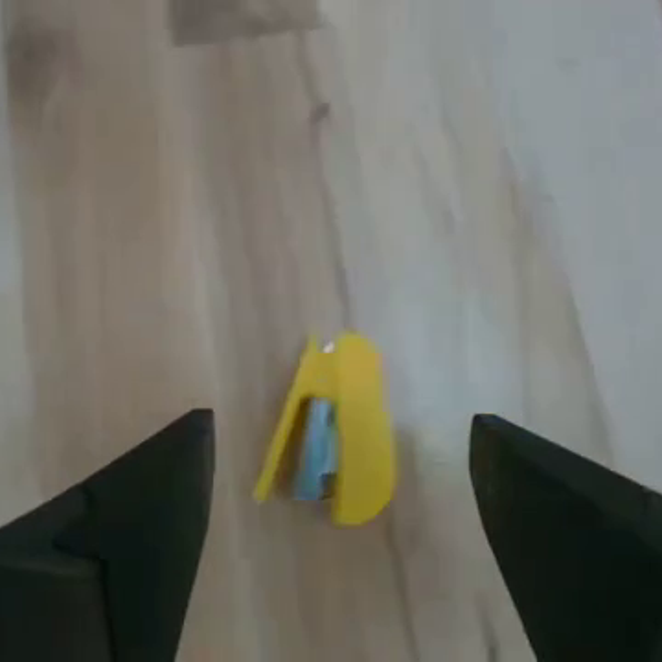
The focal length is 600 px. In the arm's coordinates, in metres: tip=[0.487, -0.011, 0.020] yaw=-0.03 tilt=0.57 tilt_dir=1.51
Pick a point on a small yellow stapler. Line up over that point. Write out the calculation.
Small yellow stapler: pixel (333, 447)
Where the gripper would land: (334, 438)
Gap right in the image: about 0.000 m
Gap up in the image: about -0.002 m
Image right, in the arm's axes = (cos(yaw), sin(yaw)) = (cos(-0.03), sin(-0.03)) = (1.000, -0.030)
Image up, in the arm's axes = (-sin(yaw), cos(yaw)) = (0.030, 1.000)
Move = gap right * image right + gap up * image up = 0.000 * (1.000, -0.030) + (-0.002) * (0.030, 1.000) = (0.000, -0.002) m
Goal = tip + move = (0.487, -0.011) + (0.000, -0.002) = (0.487, -0.013) m
Length of the move = sqrt(0.000^2 + (-0.002)^2) = 0.002 m
Lined up before moving (within 0.02 m)? 0.002 < 0.02, so yes
